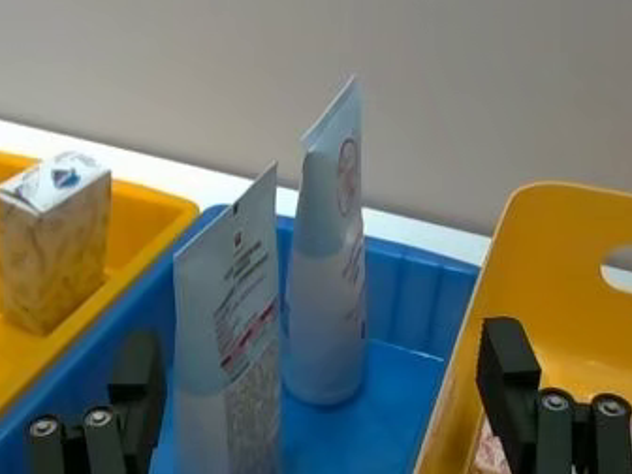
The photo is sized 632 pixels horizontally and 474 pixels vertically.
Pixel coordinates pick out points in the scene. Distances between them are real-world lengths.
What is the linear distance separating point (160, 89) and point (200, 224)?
0.220m

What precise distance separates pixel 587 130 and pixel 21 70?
481 mm

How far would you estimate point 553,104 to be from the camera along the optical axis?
515mm

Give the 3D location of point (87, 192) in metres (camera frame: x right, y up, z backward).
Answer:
(-0.129, 0.025, -0.416)

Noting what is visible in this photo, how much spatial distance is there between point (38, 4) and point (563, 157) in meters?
0.440

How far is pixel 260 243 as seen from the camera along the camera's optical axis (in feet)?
0.893

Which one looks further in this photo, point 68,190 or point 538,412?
point 68,190

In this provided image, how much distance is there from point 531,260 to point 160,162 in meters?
0.357

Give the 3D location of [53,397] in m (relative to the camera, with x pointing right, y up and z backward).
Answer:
(-0.116, -0.071, -0.320)

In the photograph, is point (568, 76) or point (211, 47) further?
point (211, 47)

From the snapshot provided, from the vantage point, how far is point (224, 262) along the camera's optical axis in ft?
0.822

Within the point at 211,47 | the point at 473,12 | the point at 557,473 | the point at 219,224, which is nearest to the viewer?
the point at 557,473

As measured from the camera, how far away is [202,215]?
454 millimetres

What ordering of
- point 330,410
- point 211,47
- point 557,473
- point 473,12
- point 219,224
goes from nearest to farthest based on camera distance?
point 557,473
point 219,224
point 330,410
point 473,12
point 211,47

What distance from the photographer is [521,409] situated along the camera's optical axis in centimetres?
15.3

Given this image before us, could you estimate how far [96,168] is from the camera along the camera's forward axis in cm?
42.4

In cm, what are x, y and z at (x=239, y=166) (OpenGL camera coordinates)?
(-6.6, 6.1, -64.1)

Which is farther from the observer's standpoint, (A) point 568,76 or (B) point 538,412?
(A) point 568,76

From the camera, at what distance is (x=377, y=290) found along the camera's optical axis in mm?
446

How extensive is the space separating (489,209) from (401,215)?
0.072 meters

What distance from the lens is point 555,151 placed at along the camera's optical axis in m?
0.533

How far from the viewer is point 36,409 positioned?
1.017 feet
